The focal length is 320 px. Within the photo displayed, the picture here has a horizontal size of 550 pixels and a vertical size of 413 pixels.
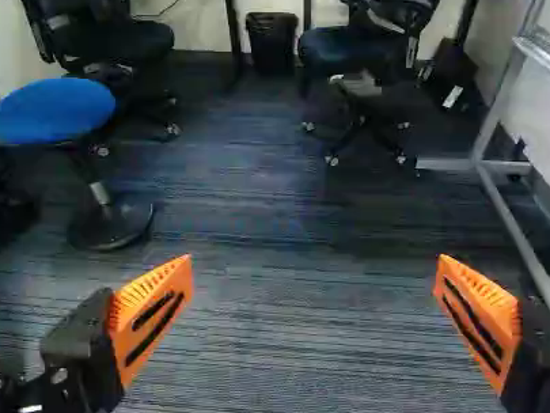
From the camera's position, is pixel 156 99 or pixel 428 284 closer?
pixel 428 284

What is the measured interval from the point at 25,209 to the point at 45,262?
29.2 centimetres

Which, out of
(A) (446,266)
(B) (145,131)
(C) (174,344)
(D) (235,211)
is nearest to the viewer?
(A) (446,266)

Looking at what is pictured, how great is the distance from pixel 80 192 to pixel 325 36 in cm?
134.1

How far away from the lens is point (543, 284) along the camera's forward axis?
3.215ft

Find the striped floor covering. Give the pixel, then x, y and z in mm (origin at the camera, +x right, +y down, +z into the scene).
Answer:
[308,394], at (96, 515, 910)

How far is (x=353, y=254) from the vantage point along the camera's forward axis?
122.4 cm

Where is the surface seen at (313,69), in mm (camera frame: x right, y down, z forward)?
(170, -608, 1397)

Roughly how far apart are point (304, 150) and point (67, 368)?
5.473 feet

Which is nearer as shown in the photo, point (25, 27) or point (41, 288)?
point (41, 288)

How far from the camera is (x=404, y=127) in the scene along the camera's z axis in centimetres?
184.4

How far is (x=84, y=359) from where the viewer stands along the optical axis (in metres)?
0.120

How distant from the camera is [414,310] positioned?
1049 millimetres

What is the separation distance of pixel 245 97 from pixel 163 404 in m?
1.802

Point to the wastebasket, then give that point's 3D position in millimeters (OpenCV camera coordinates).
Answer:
(272,42), at (-17, -1194, 2304)

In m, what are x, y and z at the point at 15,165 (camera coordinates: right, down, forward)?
(-1.278, -0.211, 1.715)

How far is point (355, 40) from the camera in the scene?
142.9 cm

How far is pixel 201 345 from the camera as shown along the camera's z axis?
1.030 m

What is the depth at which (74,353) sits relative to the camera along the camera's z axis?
121 millimetres
